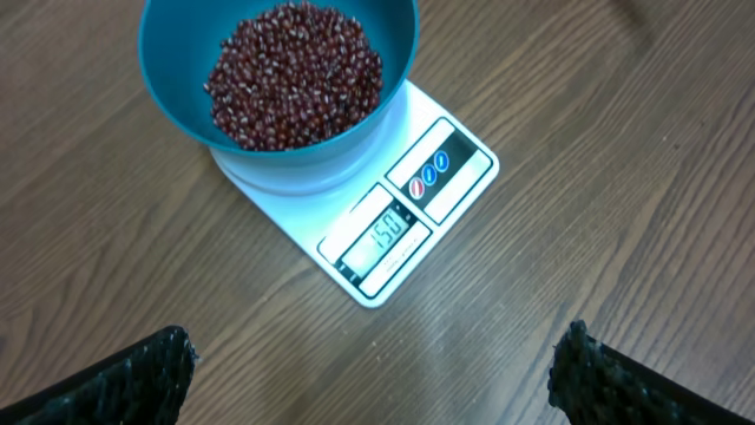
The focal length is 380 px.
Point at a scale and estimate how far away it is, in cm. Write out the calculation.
Pixel: (366, 207)
Edges: (289, 235), (422, 94)
Apparent size = sqrt((422 - 289)^2 + (235 - 94)^2) = 194 px
Physical size: about 14.9 cm
Distance from the camera = focal length * physical size / apparent size = 380 * 14.9 / 194 = 29.2 cm
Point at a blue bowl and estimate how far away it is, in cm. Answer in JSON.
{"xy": [186, 25], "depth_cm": 26.5}
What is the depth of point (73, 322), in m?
0.286
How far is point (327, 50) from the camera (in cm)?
27.6
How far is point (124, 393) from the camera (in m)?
0.071
